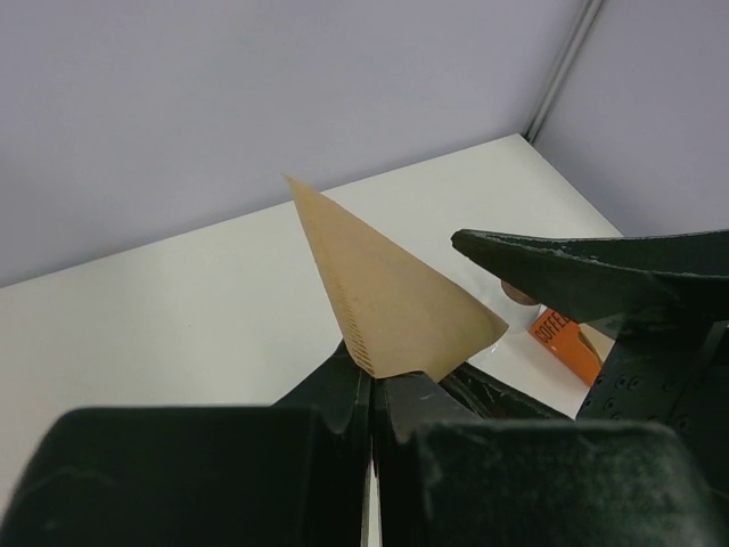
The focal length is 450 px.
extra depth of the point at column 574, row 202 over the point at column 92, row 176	30 cm
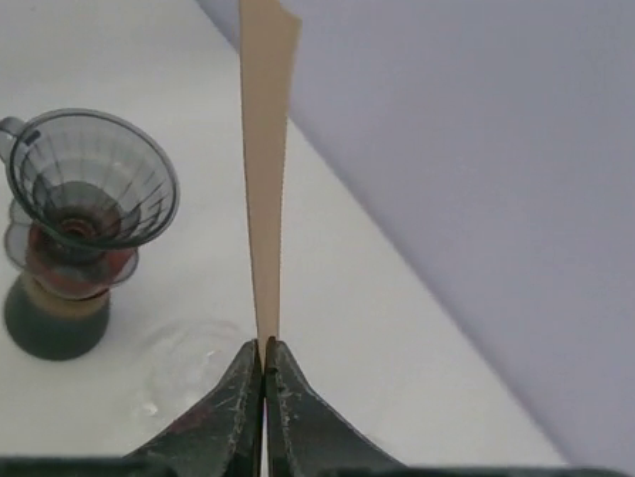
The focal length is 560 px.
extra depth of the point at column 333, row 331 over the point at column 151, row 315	10 cm
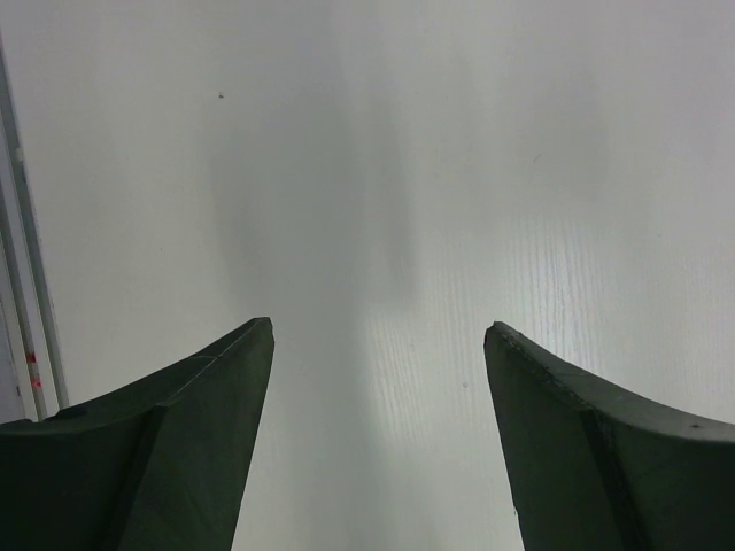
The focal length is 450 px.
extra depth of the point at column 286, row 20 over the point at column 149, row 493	24 cm
